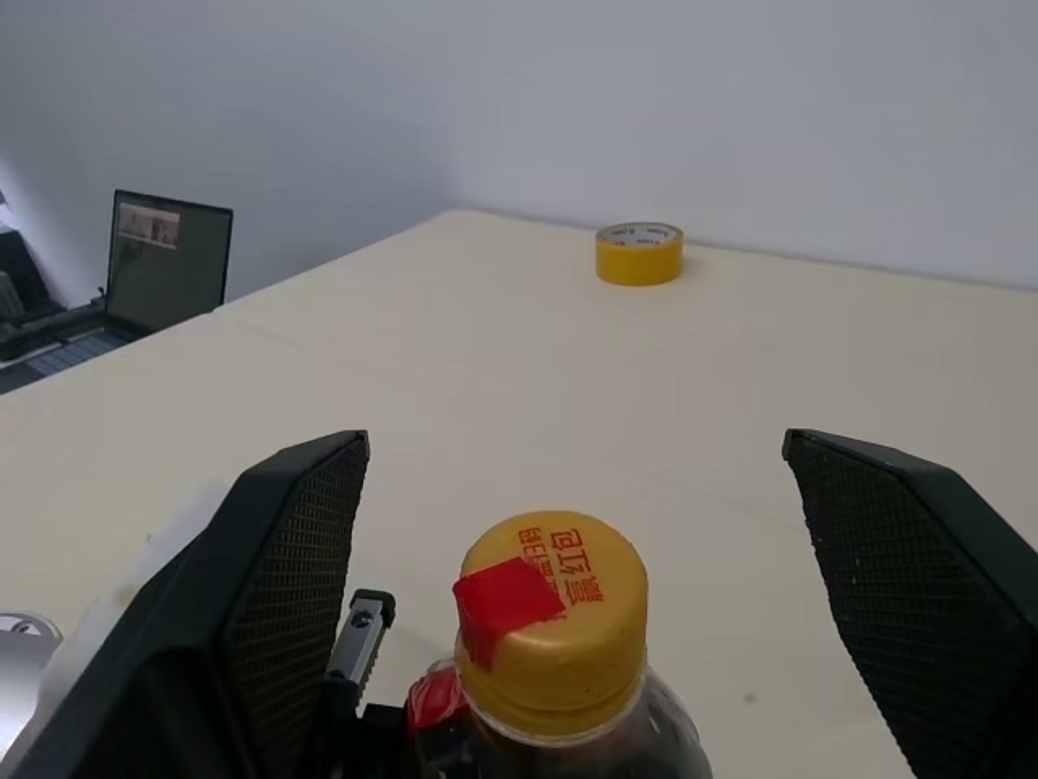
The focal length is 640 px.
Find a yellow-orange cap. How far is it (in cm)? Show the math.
Location: (563, 674)
Opposite edges: (546, 735), (557, 512)
Span in pixels = √((557 − 546)² + (735 − 512)²) = 223 px
True span ≈ 3.1 cm
Distance from the camera = focal length × true span ÷ span in pixels = 640 × 3.1 ÷ 223 = 8.9 cm
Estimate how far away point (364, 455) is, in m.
0.098
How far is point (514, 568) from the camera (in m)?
0.092
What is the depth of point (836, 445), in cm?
9.1
